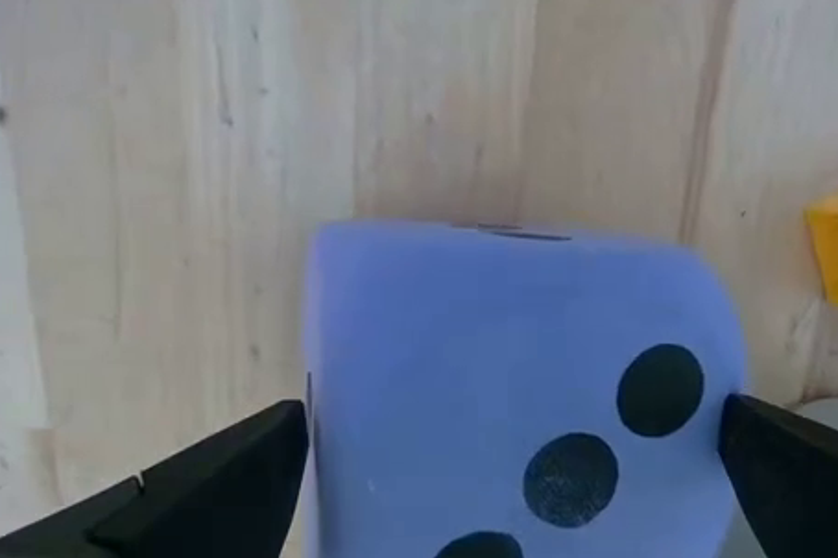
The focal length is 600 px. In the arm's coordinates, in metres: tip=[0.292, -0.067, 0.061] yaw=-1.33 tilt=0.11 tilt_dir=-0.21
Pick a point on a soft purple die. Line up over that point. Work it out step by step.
Soft purple die: at (525, 353)
Spot straight below the gripper: (508, 417)
Offset right in the picture ≈ 0.002 m
Offset up in the picture ≈ 0.015 m
Picture right, in the arm's axes = (cos(yaw), sin(yaw)) = (cos(-1.33), sin(-1.33)) = (0.238, -0.971)
Picture up, in the arm's axes = (-sin(yaw), cos(yaw)) = (0.971, 0.238)
Move = offset right * picture right + offset up * picture up = 0.002 * (0.238, -0.971) + 0.015 * (0.971, 0.238) = (0.015, 0.002) m
Goal = tip + move = (0.292, -0.067) + (0.015, 0.002) = (0.307, -0.065) m
Distance to move = sqrt(0.015^2 + 0.002^2) = 0.015 m
Lined up to begin with (within 0.02 m)? 0.015 < 0.02, so yes
